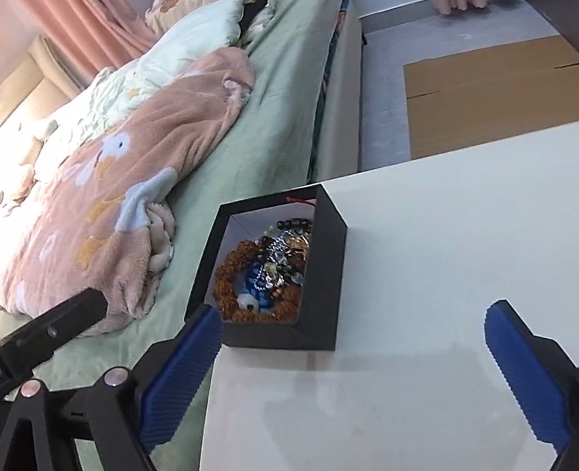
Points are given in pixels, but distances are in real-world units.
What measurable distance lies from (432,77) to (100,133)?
1.158m

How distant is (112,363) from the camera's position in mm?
386

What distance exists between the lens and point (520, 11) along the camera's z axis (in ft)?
3.537

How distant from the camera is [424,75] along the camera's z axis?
112.1 centimetres

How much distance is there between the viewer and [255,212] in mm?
319

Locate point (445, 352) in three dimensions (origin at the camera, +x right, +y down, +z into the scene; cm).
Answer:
(10.3, 8.3, 21.1)

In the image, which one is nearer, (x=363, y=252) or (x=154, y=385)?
(x=154, y=385)

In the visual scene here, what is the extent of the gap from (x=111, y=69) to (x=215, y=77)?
1.084 m

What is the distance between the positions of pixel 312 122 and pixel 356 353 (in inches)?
19.74

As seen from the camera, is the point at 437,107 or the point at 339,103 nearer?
the point at 339,103

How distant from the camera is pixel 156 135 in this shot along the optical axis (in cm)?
54.2

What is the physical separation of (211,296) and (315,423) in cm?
13.3

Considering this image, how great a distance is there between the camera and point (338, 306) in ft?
0.896

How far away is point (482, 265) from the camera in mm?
228

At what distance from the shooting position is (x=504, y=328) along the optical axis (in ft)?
0.283

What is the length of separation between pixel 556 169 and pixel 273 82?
1.690 feet

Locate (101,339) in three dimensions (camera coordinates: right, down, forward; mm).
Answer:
(-263, 144, 413)

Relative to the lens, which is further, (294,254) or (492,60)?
(492,60)

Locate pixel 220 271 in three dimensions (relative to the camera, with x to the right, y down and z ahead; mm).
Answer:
(-60, 32, 295)

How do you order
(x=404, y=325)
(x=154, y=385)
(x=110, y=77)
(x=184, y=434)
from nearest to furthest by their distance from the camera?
(x=154, y=385)
(x=404, y=325)
(x=184, y=434)
(x=110, y=77)

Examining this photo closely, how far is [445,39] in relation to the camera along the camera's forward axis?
120.1 centimetres

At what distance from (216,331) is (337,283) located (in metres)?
0.176

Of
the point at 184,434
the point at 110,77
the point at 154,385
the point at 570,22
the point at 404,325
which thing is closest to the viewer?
the point at 154,385
